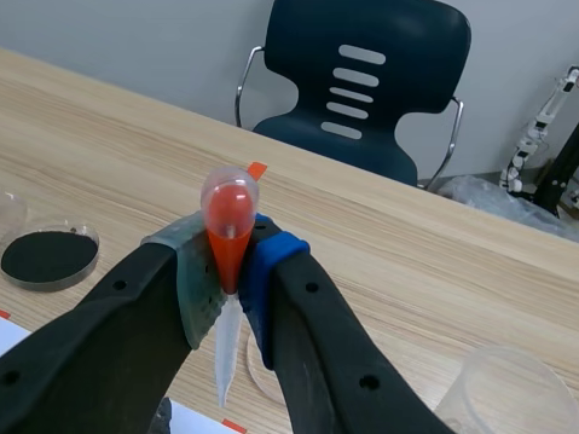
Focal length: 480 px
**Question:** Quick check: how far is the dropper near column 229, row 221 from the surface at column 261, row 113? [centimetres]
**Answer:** 133.4 centimetres

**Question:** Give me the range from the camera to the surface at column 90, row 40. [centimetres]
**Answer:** 122.1 centimetres

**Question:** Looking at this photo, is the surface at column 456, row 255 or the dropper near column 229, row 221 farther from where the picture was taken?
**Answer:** the surface at column 456, row 255

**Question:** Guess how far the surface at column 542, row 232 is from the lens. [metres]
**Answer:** 0.581 metres

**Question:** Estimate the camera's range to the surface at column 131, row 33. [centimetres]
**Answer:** 122.4 centimetres

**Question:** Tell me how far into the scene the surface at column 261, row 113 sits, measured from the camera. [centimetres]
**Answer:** 139.7 centimetres

